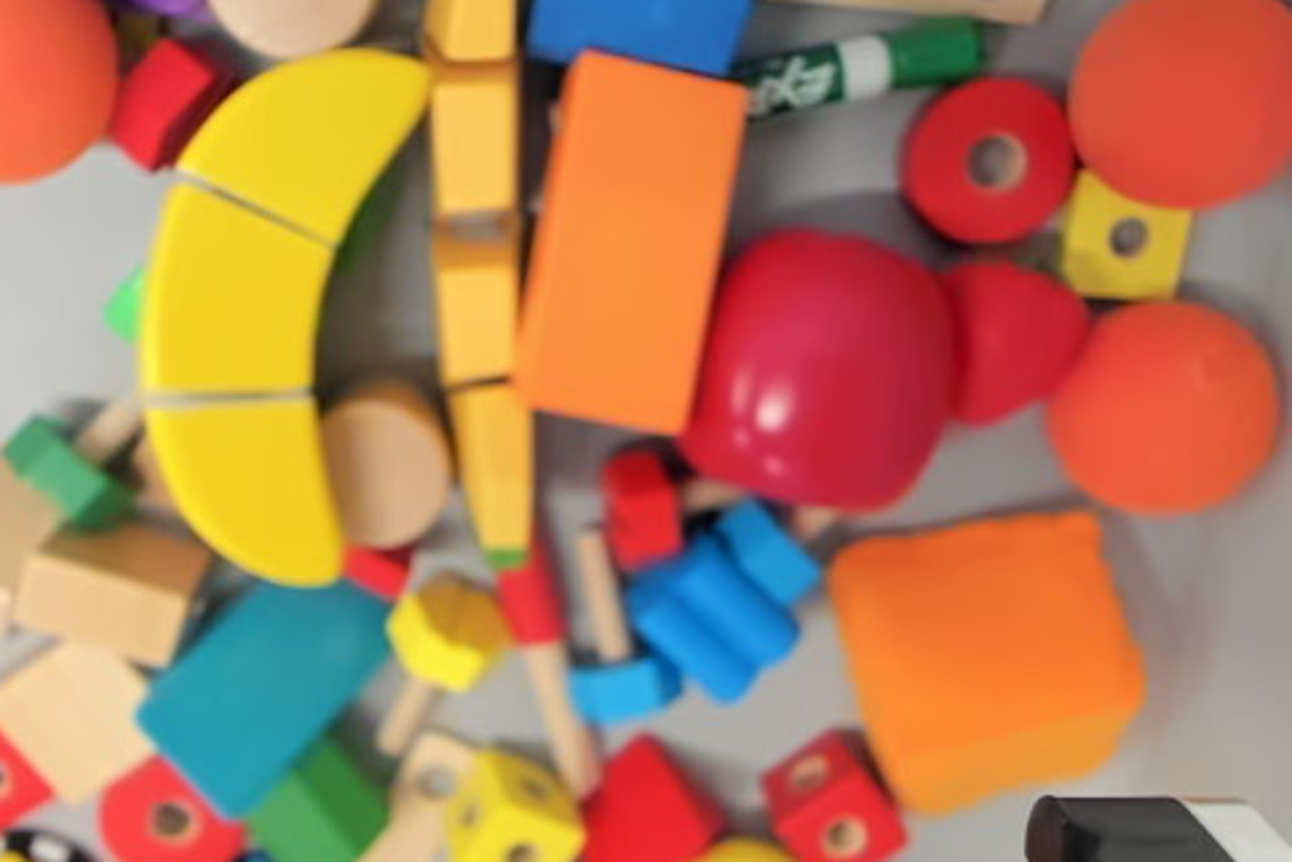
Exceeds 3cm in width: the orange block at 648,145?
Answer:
yes
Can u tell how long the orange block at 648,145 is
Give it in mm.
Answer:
90
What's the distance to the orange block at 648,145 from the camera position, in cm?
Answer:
34.3
